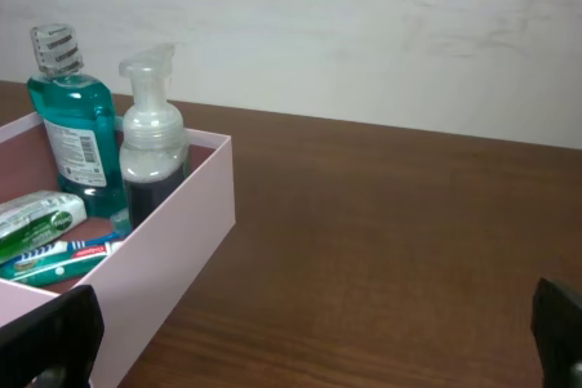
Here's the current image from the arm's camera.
**Question:** lateral offset of the white cap at pixel (x=152, y=121) from the gripper fingers (m)? Count right as positive.
**Answer:** -0.107

**Question:** how far till the fingertips are even with the white cap at pixel (x=152, y=121)
Measure in m.
**Answer:** 0.206

